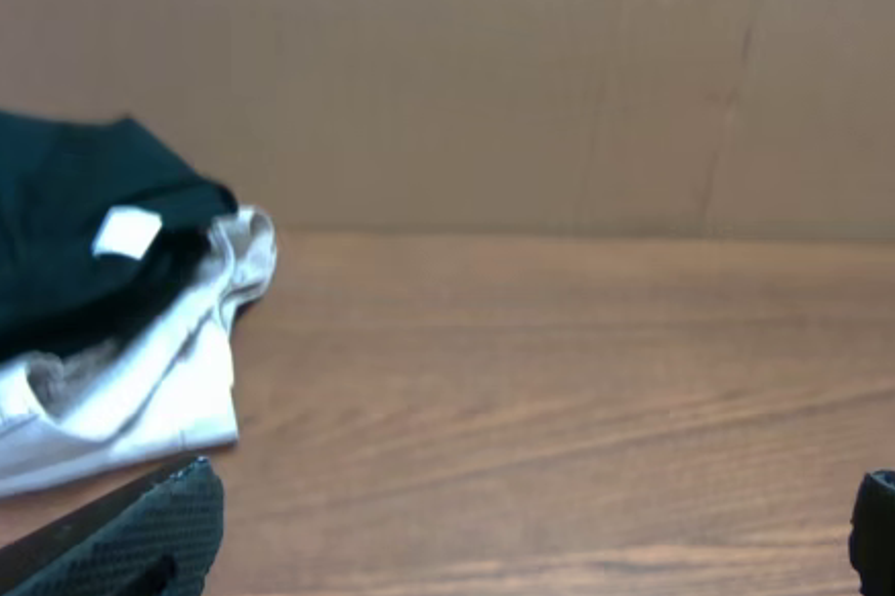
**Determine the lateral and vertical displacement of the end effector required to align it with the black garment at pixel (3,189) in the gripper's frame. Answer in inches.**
It's 12.5 in left and 2.4 in down in the gripper's frame.

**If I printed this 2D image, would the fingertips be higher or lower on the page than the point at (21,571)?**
In the 2D image, the fingertips appear higher than the point at (21,571).

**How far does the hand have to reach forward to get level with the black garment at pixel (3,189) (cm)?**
29.4 cm.

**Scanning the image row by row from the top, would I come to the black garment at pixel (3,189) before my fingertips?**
Yes.

